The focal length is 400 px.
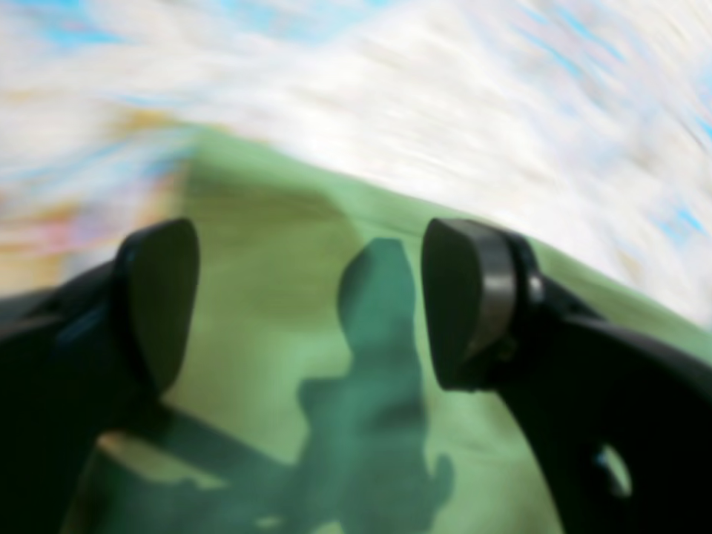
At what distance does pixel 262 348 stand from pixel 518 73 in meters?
0.149

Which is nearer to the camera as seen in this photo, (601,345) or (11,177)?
(601,345)

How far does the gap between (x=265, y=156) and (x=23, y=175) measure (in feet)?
0.229

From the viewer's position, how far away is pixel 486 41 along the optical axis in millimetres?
168

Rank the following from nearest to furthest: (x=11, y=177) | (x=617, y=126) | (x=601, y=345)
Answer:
(x=601, y=345) < (x=11, y=177) < (x=617, y=126)

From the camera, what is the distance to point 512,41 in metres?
0.172

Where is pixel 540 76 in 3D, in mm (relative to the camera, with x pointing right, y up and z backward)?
(76, 79, -175)

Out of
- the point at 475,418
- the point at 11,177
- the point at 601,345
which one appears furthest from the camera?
the point at 475,418

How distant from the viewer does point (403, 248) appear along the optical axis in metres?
0.136

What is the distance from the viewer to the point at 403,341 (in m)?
0.128

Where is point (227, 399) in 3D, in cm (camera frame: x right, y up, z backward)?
(-3.9, -4.0, -11.8)

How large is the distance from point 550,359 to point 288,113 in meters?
0.109

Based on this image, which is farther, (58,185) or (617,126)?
(617,126)

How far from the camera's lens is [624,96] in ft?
0.622

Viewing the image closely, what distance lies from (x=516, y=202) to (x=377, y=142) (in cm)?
6.0

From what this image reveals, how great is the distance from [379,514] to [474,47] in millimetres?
175

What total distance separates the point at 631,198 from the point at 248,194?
0.162 metres

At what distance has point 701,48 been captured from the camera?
0.213 meters

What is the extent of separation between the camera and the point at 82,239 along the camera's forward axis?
0.111 metres

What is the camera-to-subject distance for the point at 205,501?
11.2 cm

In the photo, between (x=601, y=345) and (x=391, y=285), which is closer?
(x=601, y=345)

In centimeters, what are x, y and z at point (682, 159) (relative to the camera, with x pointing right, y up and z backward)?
(15.0, 4.9, -19.7)

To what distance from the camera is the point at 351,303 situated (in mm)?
131
